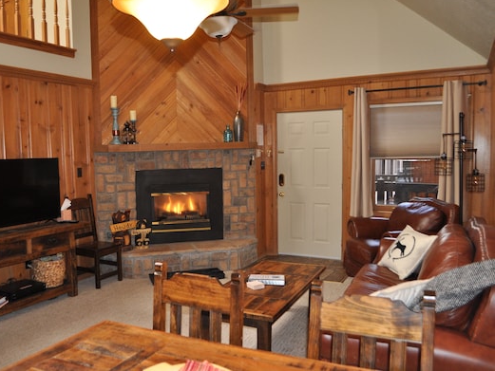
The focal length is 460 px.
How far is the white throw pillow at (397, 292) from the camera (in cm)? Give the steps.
Edge pixels: (369, 295), (424, 290)
Physical size ≈ 26.7 cm
Size in pixels = √((424 − 369)² + (295 − 290)²) = 55 px
Depth = focal length × physical size ÷ size in pixels = 460 × 26.7 ÷ 55 = 223.3 cm
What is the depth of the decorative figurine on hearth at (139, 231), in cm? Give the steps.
Edge pixels: (142, 219), (142, 247)
Physical size ≈ 34.5 cm
Size in pixels = 247 − 219 = 28 px
Depth = focal length × physical size ÷ size in pixels = 460 × 34.5 ÷ 28 = 566.8 cm
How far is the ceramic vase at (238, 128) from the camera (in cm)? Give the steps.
Edge pixels: (238, 111), (238, 142)
Physical size ≈ 40.0 cm
Size in pixels = 142 − 111 = 31 px
Depth = focal length × physical size ÷ size in pixels = 460 × 40.0 ÷ 31 = 593.5 cm
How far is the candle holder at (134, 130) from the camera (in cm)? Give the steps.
Edge pixels: (133, 119), (134, 144)
Physical size ≈ 30.2 cm
Size in pixels = √((134 − 133)² + (144 − 119)²) = 25 px
Depth = focal length × physical size ÷ size in pixels = 460 × 30.2 ÷ 25 = 555.7 cm
